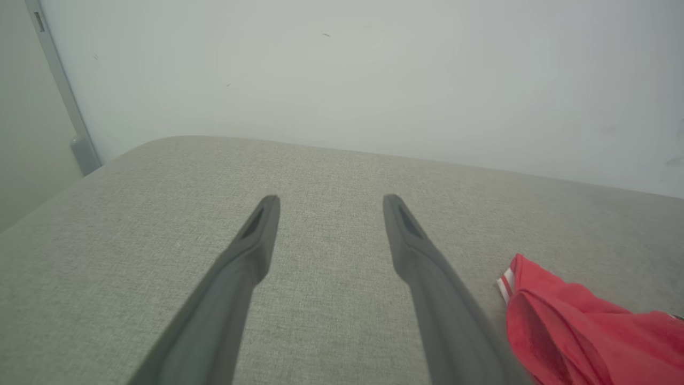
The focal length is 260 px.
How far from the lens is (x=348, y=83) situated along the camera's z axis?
559mm

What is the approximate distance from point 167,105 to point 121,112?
13.6 centimetres

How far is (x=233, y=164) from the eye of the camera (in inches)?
14.58

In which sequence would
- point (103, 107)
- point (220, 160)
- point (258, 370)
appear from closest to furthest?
point (258, 370) < point (220, 160) < point (103, 107)

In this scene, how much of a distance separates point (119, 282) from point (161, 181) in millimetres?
153

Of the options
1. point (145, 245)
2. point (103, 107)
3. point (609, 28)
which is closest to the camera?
point (145, 245)

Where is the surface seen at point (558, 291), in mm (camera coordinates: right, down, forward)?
(168, 84, 196)

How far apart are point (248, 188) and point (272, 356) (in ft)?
0.642

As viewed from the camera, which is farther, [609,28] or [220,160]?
[609,28]

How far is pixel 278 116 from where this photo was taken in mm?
608

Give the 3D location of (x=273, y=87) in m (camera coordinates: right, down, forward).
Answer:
(-0.147, -0.209, 0.576)

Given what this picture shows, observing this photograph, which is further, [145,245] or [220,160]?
[220,160]

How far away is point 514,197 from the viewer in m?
0.361

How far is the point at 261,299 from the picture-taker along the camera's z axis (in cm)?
19.9

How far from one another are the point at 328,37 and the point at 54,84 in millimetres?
667

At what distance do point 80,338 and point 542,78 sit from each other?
2.476 ft

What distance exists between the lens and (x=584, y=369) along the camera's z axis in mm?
135

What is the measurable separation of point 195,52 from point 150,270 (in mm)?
514

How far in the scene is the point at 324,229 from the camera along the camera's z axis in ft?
0.882

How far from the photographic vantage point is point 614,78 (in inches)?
19.92

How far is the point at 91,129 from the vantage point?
67.2 cm

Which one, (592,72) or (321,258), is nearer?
(321,258)

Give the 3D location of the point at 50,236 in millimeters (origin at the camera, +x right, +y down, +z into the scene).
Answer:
(-279, 52, 237)
